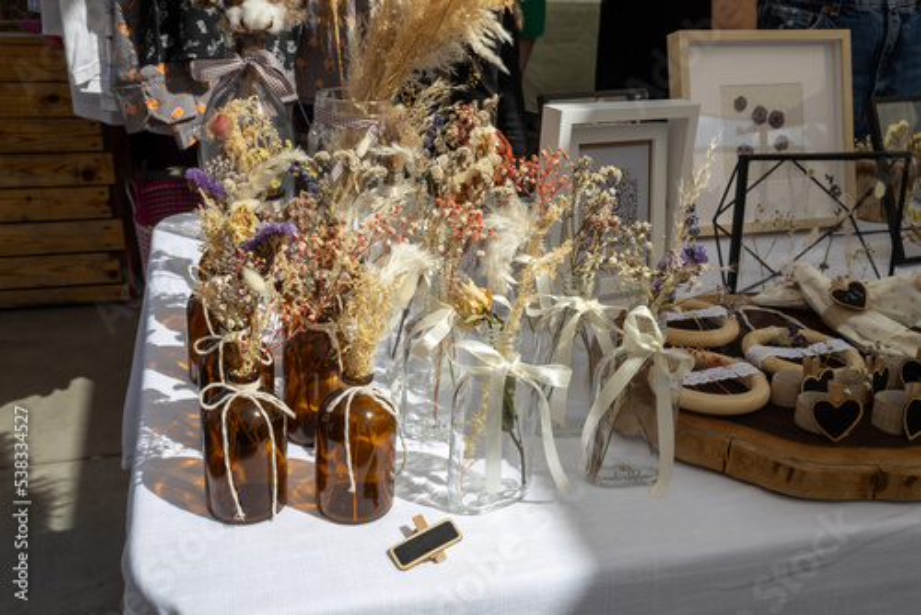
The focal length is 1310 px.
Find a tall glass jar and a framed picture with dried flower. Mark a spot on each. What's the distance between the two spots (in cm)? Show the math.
Tall glass jar: at (490, 435), depth ≈ 111.5 cm
Framed picture with dried flower: at (767, 107), depth ≈ 184.4 cm
Difference across the image ≈ 56.3 cm
Depth difference = 184.4 - 111.5 = 72.9 cm
Distance = √(difference across the image² + depth difference²) = √(56.3² + 72.9²) = 92.1 cm
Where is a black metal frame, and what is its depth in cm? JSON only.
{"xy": [796, 162], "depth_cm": 157.8}
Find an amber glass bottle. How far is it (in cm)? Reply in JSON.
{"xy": [244, 455], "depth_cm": 109.2}
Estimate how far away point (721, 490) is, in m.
1.171
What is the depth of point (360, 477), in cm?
110.3
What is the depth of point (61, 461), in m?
2.201
